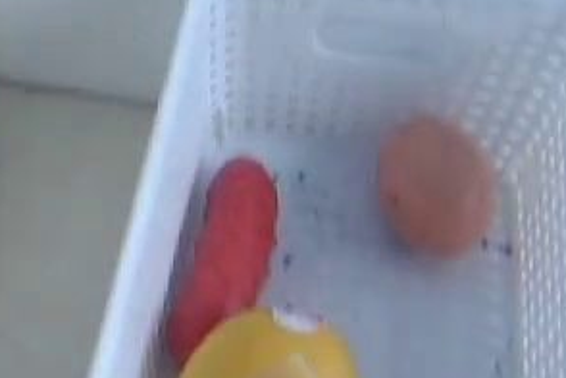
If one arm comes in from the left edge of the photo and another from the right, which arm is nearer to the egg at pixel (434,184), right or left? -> Right
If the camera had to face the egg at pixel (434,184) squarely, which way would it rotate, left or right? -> Right
